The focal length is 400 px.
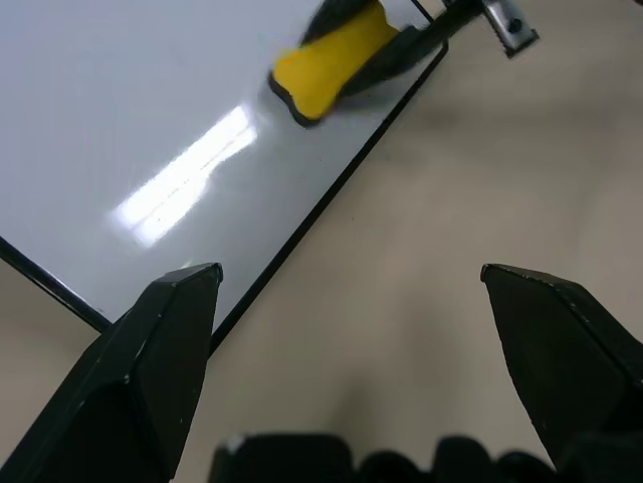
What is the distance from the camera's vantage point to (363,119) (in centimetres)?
21.4

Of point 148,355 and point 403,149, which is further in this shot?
point 403,149

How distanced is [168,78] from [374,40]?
100mm

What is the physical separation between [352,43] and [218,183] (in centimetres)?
9.7

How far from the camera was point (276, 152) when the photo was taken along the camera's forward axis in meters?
0.18

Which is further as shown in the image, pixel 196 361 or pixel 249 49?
pixel 249 49

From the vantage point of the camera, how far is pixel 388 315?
0.552ft

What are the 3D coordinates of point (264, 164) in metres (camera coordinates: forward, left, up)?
(0.181, 0.026, 0.036)

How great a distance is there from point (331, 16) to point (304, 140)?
5.9cm

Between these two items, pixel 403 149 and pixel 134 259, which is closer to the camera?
pixel 134 259

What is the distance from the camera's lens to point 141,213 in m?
0.15

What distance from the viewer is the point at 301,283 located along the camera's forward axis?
17.2 centimetres

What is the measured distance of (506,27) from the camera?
6.42 inches

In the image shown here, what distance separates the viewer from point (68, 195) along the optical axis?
141 mm

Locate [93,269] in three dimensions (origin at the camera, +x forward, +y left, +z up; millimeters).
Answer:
(140, 80, -9)

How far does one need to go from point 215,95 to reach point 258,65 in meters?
0.03

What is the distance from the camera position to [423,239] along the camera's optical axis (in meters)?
0.19
